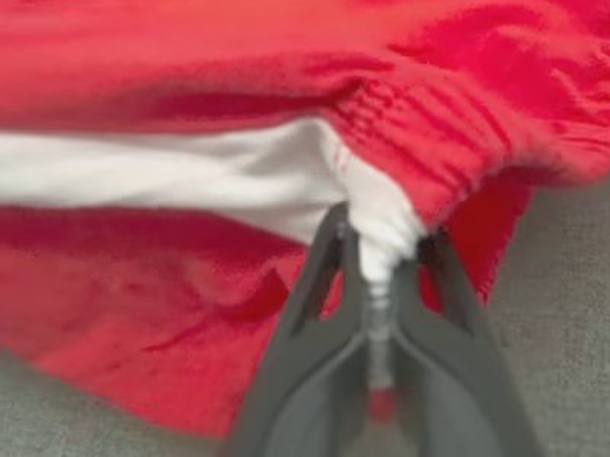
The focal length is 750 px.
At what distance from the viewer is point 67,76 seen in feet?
0.42

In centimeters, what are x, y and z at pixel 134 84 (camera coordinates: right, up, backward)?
(-2.8, 2.4, -12.3)

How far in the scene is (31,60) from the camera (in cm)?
13.5

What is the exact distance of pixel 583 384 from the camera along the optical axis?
16.5 cm

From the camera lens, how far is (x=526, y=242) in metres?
0.19

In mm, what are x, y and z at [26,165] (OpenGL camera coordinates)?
(-48, 11, -132)

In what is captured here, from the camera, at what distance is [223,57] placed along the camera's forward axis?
0.12 metres

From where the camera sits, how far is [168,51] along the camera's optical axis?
12.3 centimetres

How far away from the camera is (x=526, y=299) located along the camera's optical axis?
0.18 meters

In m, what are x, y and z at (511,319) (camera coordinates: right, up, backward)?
(0.050, -0.022, -0.179)

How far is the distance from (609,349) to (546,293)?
20 mm

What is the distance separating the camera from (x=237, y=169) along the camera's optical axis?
12.1 cm

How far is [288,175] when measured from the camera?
11.9 cm
